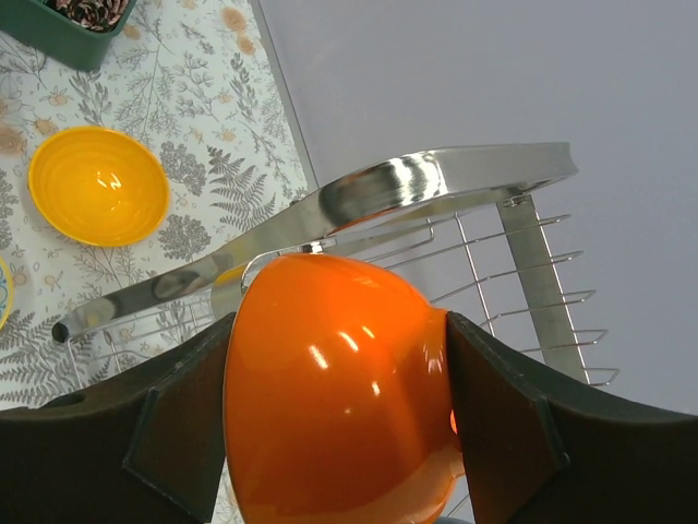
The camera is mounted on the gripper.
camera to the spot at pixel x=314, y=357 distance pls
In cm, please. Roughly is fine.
12 cm

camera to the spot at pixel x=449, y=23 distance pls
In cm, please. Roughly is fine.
48 cm

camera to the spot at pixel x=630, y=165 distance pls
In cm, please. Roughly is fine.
39 cm

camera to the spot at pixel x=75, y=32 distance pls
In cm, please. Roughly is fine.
42 cm

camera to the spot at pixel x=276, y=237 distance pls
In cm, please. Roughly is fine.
20 cm

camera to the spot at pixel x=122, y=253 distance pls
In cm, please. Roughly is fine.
47 cm

